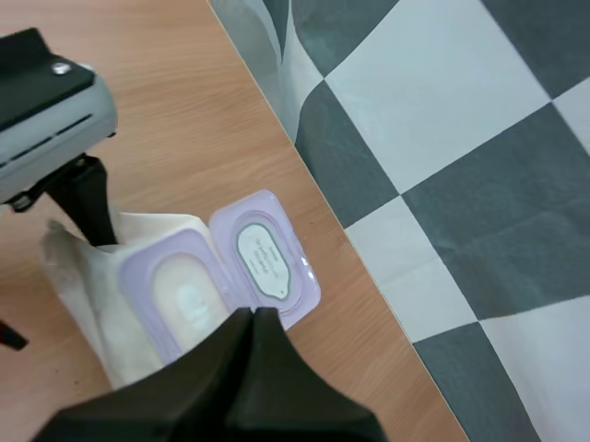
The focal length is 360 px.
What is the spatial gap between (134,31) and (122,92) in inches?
3.54

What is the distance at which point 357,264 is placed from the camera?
427 mm

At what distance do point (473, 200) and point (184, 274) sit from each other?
10.80 inches

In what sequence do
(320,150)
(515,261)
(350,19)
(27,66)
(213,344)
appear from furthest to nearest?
1. (320,150)
2. (350,19)
3. (515,261)
4. (27,66)
5. (213,344)

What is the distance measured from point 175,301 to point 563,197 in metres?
0.318

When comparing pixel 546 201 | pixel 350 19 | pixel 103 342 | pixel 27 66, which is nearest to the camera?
pixel 27 66

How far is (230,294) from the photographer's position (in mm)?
273

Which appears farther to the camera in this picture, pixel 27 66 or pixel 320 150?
pixel 320 150

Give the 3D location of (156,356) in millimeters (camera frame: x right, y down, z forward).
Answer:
(-91, 86, 229)

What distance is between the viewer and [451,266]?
14.80 inches

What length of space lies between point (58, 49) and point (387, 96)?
34.0 centimetres

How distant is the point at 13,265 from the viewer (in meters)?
0.278

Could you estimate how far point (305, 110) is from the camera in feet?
1.435

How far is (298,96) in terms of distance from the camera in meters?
0.440

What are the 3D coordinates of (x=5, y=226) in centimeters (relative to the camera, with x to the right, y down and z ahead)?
(-23.5, 0.2, 28.5)

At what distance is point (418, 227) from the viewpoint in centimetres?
39.0

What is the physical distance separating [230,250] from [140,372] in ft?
0.343

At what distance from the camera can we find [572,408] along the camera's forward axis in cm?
31.7

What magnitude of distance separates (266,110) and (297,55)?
2.95 inches

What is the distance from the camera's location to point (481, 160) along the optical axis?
332 mm

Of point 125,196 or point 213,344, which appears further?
point 125,196

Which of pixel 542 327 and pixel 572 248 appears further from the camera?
pixel 542 327

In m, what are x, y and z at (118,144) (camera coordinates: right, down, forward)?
(-0.177, -0.080, 0.351)
